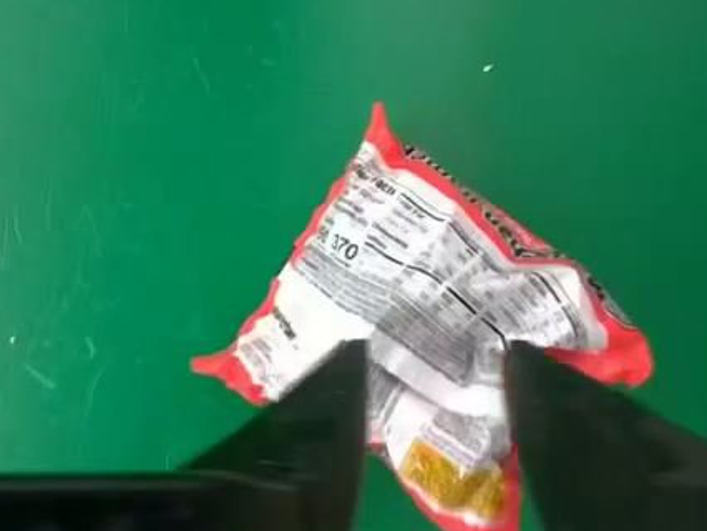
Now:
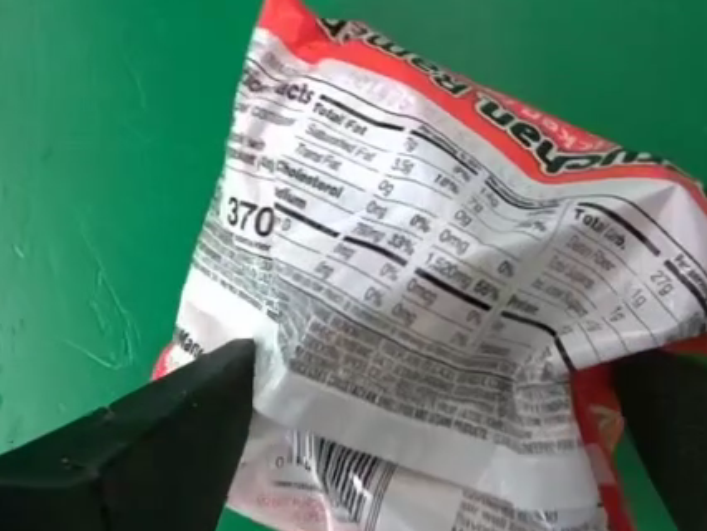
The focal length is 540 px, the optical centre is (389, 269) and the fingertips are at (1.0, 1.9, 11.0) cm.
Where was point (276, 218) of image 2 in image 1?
[360, 250]
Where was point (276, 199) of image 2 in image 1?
[367, 240]
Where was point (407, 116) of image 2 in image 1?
[446, 214]
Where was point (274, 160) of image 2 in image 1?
[370, 220]
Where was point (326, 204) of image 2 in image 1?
[398, 250]
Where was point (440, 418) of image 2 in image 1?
[436, 367]
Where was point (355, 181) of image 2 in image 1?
[416, 242]
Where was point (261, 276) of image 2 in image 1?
[344, 280]
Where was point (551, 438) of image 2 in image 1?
[489, 383]
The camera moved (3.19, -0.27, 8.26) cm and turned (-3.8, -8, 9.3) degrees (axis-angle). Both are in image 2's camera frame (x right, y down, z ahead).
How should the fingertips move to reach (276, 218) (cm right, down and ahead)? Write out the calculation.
In image 1: (360, 250)
Lens distortion: small
Without the rotation = (360, 250) rotated by (3.8, 8, -9.3) degrees = (430, 213)
Parallax in x = 430 - 276 = 154 px
Pixels from centre = 430 - 389 = 41 px
Depth = (focal length * move right - pixels from centre * move ahead) / parallax = (540 * 3.19 - 41 * 8.26) / 154 = (1722.6 - 338.66) / 154 = 1383.94 / 154 = 9.0 cm
Right of the camera = (x - centre x) * depth / focal length = (276 - 389) * 9.0 / 540 = -1.9 cm
Down from the camera = (y - centre y) * depth / focal length = (218 - 269) * 9.0 / 540 = -0.8 cm
From the fingertips = (right, down, depth) - fingertips = (-1.9, -0.8, 9.0) - (1.0, 1.9, 11.0) = (-2.9, -2.7, -2.0) cm
Would closing now pinch that exact spot? no
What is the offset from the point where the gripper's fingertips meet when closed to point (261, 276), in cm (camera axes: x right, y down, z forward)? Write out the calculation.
In image 1: (344, 280)
Lens distortion: small
Without the rotation = (344, 280) rotated by (3.8, 8, -9.3) degrees = (419, 245)
Parallax in x = 419 - 261 = 158 px
Pixels from centre = 419 - 389 = 30 px
Depth = (focal length * move right - pixels from centre * move ahead) / parallax = (540 * 3.19 - 30 * 8.26) / 158 = (1722.6 - 247.8) / 158 = 1474.8 / 158 = 9.3 cm
Right of the camera = (x - centre x) * depth / focal length = (261 - 389) * 9.3 / 540 = -2.2 cm
Down from the camera = (y - centre y) * depth / focal length = (276 - 269) * 9.3 / 540 = 0.1 cm
From the fingertips = (right, down, depth) - fingertips = (-2.2, 0.1, 9.3) - (1.0, 1.9, 11.0) = (-3.2, -1.8, -1.7) cm
Would closing now pinch that exact spot? no
